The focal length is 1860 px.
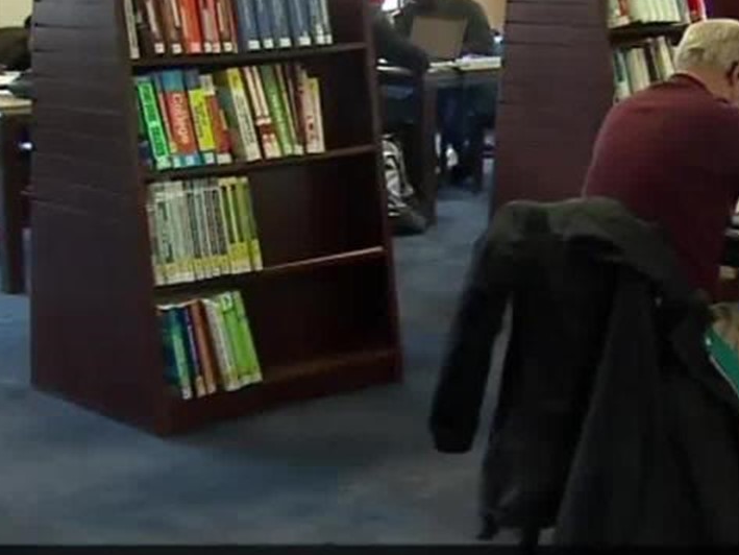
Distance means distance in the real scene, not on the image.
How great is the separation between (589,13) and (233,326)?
2.21m

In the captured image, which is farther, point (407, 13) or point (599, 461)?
point (407, 13)

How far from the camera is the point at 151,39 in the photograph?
5.83 meters

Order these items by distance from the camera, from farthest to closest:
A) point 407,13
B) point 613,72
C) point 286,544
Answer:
point 407,13 > point 613,72 > point 286,544

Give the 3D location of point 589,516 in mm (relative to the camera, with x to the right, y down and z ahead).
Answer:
(475, 517, 4008)

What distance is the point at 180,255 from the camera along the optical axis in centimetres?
593

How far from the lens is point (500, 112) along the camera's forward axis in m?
7.74

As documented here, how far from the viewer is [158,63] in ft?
19.1

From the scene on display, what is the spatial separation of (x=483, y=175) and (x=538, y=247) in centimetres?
702

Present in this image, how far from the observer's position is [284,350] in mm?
6385

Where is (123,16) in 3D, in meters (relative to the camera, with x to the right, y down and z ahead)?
(-0.75, -0.80, 5.73)

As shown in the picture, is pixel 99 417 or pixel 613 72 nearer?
pixel 99 417

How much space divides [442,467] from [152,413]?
982 millimetres

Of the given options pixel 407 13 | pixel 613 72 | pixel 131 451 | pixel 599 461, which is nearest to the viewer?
pixel 599 461

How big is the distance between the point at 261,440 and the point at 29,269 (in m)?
1.35

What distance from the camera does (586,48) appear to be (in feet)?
24.1

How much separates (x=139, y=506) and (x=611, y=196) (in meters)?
1.65

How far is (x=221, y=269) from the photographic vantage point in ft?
19.8

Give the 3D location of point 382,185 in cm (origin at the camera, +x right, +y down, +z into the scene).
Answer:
(4, -32, 636)

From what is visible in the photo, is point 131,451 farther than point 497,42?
No

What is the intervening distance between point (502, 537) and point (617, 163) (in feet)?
3.40

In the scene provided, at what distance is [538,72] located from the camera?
757cm

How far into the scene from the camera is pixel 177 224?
5912mm
